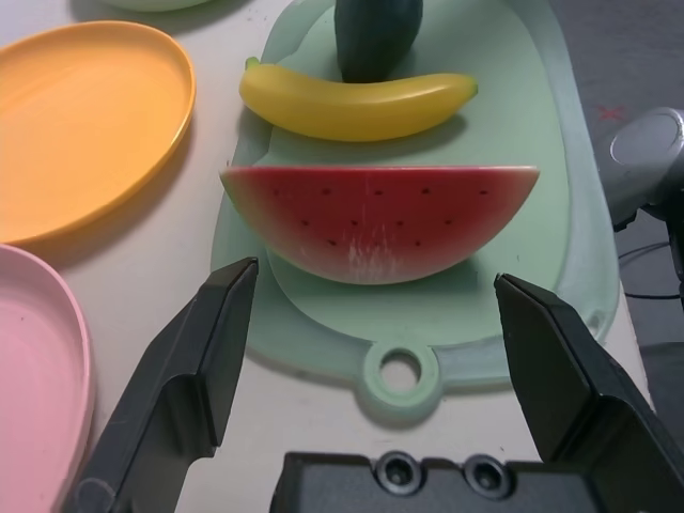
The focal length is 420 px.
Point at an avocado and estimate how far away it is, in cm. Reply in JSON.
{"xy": [376, 31], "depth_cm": 26.9}
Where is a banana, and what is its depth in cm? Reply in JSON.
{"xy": [307, 106], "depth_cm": 25.1}
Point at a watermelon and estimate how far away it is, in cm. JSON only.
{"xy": [353, 224], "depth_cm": 17.2}
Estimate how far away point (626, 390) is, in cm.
7.7
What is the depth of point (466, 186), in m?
0.160
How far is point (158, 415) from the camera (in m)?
0.073
